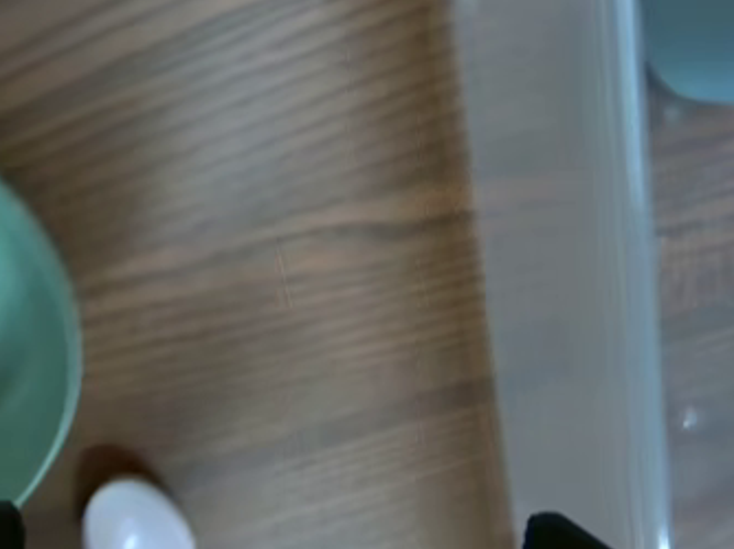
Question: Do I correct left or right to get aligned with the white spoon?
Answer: Left.

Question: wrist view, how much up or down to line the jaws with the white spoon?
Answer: 0.110 metres down.

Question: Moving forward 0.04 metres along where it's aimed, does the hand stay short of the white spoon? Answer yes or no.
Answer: Yes.

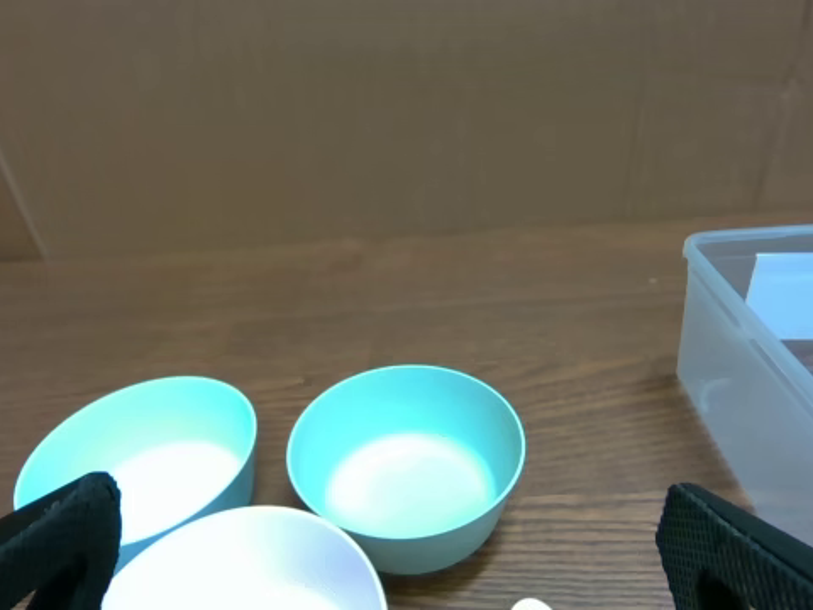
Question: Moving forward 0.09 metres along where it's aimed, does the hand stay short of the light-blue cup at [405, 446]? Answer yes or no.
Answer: Yes.

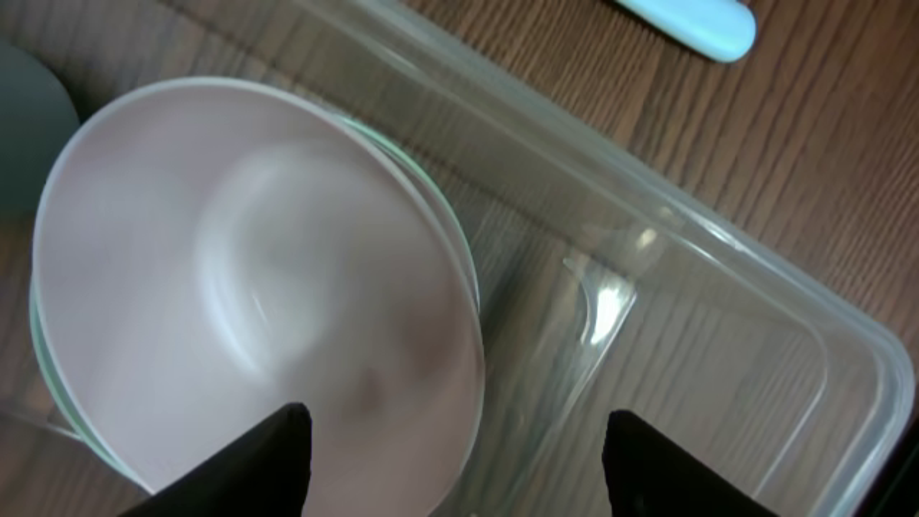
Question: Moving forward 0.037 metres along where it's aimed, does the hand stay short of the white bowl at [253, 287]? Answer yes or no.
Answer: Yes.

